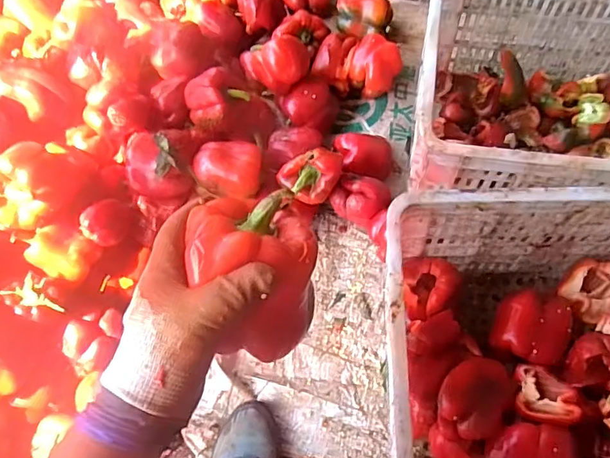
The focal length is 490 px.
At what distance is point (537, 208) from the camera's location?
0.551 meters

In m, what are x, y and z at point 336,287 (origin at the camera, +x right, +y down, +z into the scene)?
(0.053, 0.097, 0.816)

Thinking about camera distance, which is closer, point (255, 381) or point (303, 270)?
point (303, 270)

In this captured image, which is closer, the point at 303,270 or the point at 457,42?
the point at 303,270

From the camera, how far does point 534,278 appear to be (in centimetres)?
77.4

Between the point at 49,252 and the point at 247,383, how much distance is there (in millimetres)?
335

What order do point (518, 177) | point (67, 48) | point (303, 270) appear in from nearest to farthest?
1. point (303, 270)
2. point (518, 177)
3. point (67, 48)

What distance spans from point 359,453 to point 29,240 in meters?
0.549

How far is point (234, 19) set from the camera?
0.984 metres

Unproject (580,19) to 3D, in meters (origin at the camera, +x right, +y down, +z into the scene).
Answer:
(0.441, -0.337, 0.755)

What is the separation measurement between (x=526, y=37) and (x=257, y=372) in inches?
27.92

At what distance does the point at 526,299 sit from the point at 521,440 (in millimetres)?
201

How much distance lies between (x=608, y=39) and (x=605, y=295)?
425 millimetres

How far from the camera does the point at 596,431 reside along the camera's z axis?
0.658m

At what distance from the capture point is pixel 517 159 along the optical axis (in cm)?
56.2

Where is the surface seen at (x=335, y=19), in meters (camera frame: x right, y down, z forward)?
(0.062, -0.417, 0.985)

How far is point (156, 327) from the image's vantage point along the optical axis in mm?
309

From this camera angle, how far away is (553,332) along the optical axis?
2.204ft

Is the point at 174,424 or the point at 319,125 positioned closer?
the point at 174,424

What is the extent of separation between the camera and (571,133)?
0.805 meters

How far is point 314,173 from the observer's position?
73.2cm

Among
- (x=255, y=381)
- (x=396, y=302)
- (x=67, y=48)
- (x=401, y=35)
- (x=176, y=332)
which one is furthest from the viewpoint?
(x=401, y=35)

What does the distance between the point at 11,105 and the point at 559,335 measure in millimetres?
860
